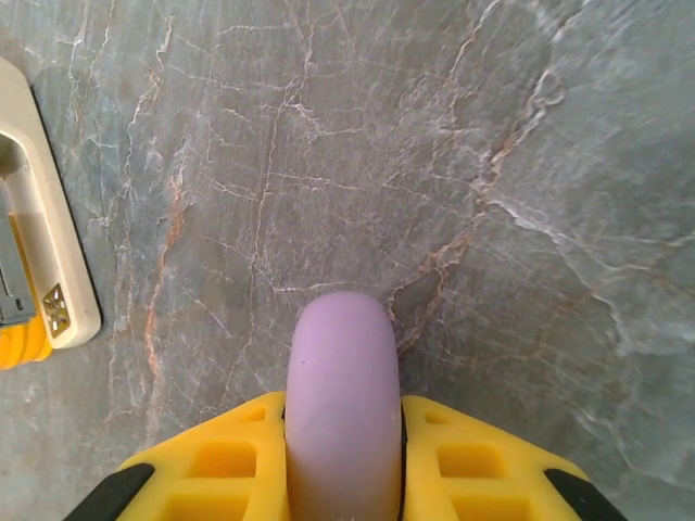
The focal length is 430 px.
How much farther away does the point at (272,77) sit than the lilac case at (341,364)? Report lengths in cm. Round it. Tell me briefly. Just about 6 cm.
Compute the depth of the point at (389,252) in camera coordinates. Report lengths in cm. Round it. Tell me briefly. Depth: 11 cm.
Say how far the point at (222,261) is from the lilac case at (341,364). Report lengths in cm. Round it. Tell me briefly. It comes to 9 cm.
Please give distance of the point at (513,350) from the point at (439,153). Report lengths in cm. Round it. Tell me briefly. Looks like 5 cm.
